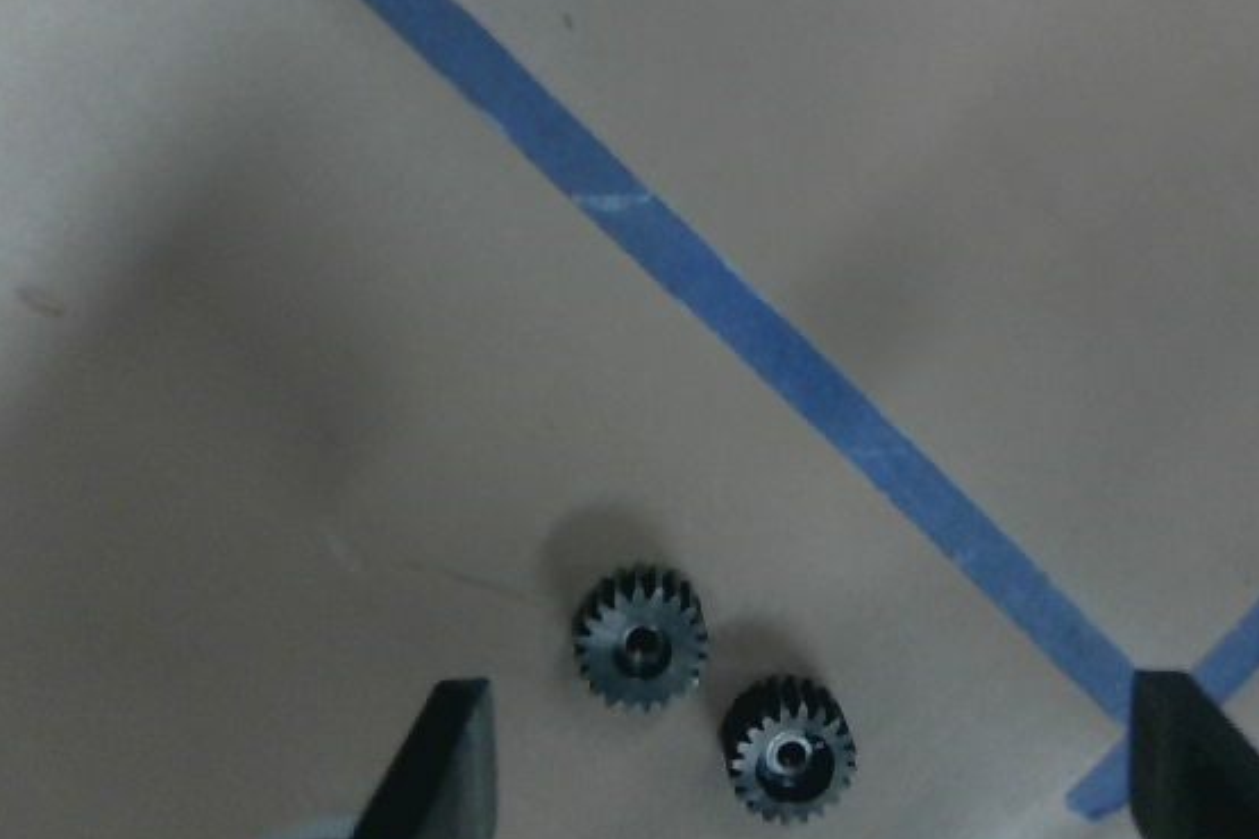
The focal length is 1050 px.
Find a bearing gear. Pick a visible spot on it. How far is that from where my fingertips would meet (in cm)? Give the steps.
Where the fingertips would meet: at (804, 698), depth ≈ 16.0 cm
Bearing gear: at (790, 747), depth ≈ 18.0 cm
Ahead = object depth - fingertip depth = 18.0 - 16.0 = 2.0 cm
Right of the fingertips ≈ -0.1 cm
Down from the fingertips ≈ 1.5 cm
Total distance = sqrt(ahead^2 + right^2 + down^2) = sqrt(2.0^2 + (-0.1)^2 + 1.5^2) = 2.5 cm
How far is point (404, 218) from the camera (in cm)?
16.7
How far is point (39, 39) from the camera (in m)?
0.158
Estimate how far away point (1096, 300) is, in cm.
18.1
